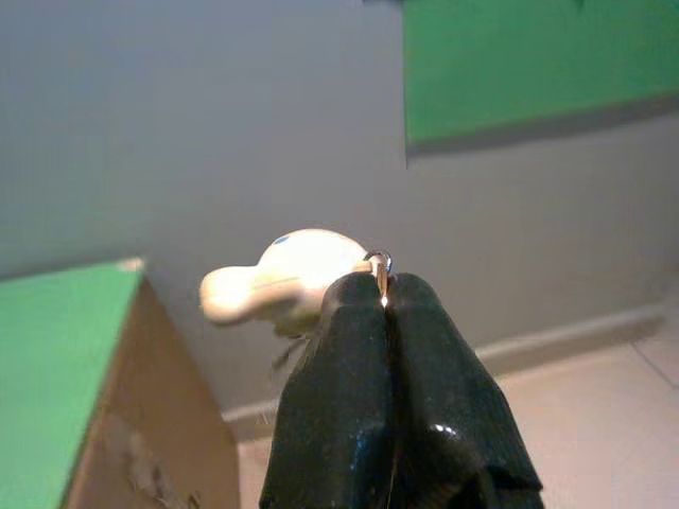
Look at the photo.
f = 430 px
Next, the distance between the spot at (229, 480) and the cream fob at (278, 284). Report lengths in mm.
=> 820
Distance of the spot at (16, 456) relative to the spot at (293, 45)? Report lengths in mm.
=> 479
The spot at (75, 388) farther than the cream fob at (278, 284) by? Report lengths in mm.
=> 316
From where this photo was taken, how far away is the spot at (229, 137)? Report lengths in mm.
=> 525
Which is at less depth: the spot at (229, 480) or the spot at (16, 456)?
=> spot at (16, 456)
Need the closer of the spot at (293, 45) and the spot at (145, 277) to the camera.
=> spot at (293, 45)
